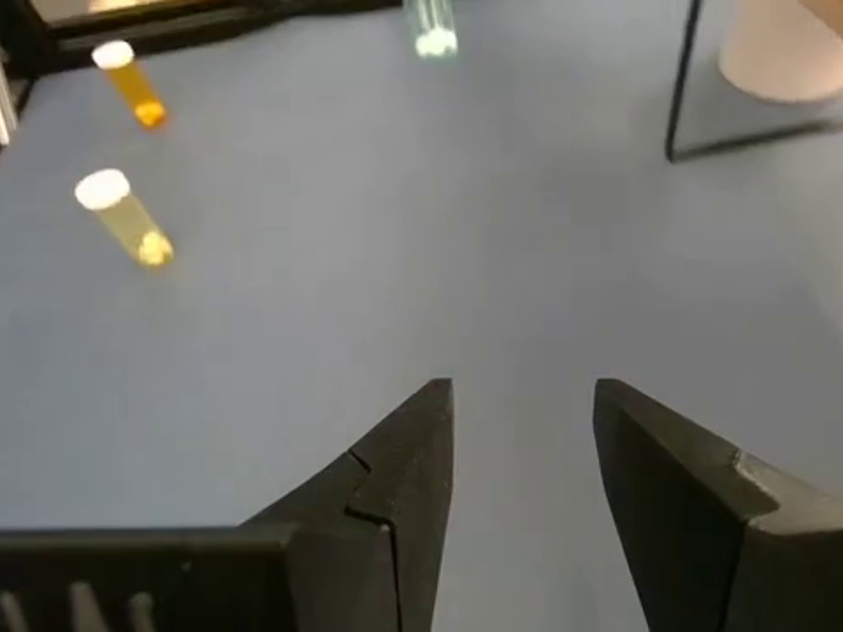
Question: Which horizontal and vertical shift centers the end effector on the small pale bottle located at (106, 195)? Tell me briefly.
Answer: Roughly 22.5 cm to the left and 0.4 cm up.

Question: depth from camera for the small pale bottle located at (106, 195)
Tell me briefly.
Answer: Depth: 32.3 cm.

